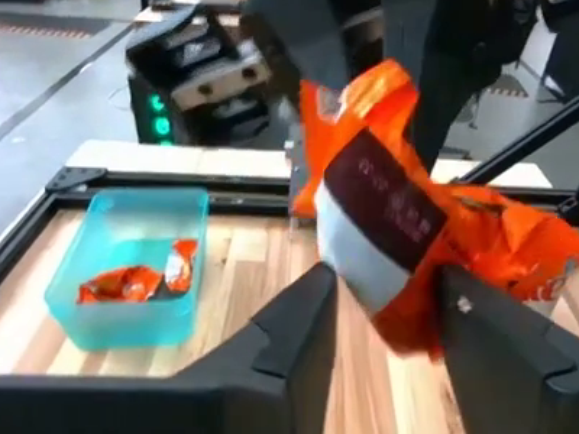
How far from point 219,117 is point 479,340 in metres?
0.16

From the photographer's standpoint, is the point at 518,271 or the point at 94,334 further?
the point at 94,334

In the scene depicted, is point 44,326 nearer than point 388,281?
No

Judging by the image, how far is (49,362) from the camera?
0.46 m

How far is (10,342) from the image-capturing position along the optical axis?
481mm

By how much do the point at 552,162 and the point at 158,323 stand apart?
2697 millimetres

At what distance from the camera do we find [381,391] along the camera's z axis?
1.407 ft

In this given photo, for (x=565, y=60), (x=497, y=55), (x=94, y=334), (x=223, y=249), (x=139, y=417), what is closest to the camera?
(x=139, y=417)

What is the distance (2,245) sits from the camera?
568mm

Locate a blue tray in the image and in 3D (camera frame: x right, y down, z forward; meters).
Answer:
[100,216], at (-0.214, -0.001, 0.568)

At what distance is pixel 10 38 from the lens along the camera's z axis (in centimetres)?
417.8

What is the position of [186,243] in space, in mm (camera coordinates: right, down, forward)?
(-120, 31, 577)

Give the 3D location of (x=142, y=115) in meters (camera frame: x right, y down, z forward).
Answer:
(-0.653, -0.462, 2.197)

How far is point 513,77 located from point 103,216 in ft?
12.86

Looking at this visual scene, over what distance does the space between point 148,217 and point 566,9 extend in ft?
1.73

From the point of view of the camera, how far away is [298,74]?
16.2cm

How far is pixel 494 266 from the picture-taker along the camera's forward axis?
0.349 feet

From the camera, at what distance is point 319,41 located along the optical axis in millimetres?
144
